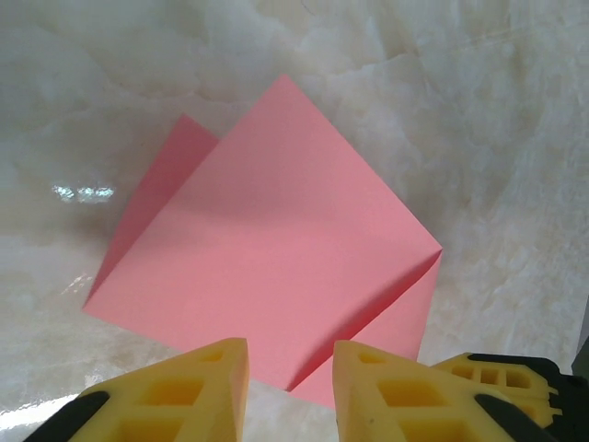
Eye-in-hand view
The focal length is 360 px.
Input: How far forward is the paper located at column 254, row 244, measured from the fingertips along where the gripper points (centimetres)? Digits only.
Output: 7.8
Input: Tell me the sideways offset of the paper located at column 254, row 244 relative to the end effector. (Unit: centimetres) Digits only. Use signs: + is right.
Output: -1.7
